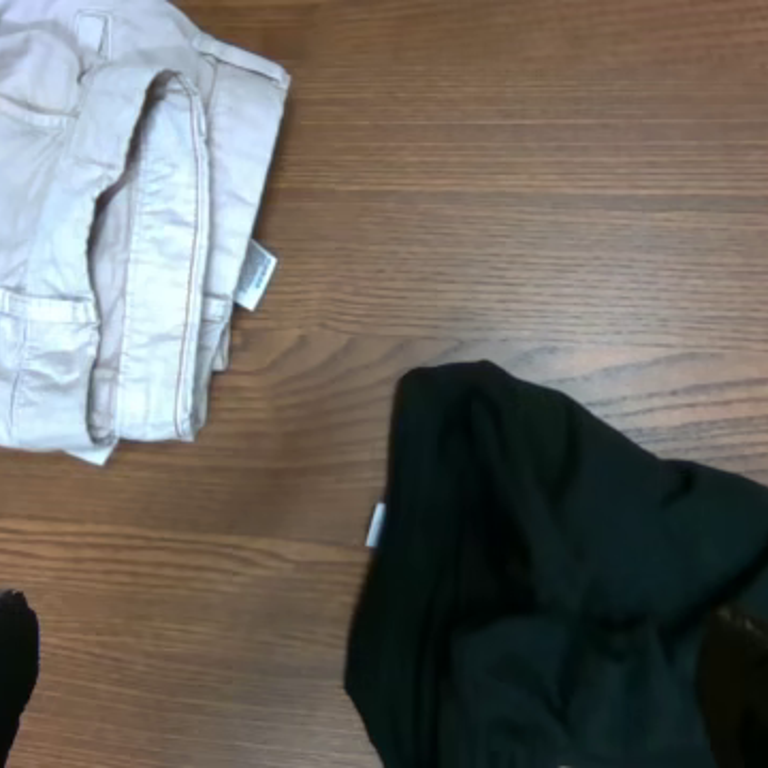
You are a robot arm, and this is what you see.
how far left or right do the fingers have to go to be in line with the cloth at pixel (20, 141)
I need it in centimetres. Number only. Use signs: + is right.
-18.4
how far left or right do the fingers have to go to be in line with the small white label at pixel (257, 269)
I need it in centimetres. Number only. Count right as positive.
-6.8
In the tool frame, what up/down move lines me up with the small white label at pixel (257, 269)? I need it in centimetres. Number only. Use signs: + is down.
4.6
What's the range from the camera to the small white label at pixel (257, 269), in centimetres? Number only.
41.0
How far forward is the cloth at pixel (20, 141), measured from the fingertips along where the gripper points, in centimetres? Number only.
30.9
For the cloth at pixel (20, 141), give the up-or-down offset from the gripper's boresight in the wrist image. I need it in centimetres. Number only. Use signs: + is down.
-2.9
